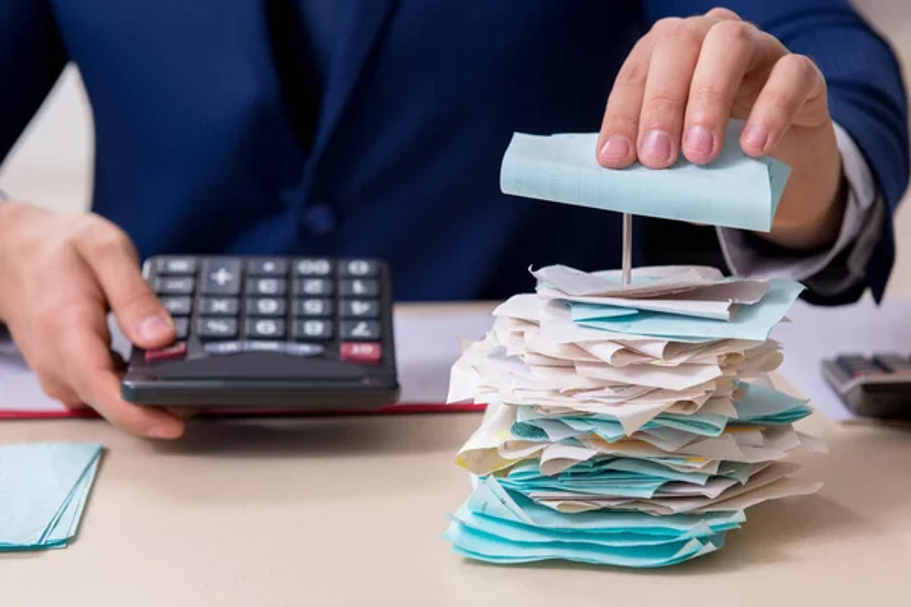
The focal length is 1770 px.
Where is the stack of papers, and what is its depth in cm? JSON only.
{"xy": [626, 418], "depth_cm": 69.7}
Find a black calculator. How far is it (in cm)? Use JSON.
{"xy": [271, 336], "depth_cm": 87.0}
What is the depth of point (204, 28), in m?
1.126
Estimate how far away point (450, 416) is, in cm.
88.6
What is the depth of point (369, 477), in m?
0.810
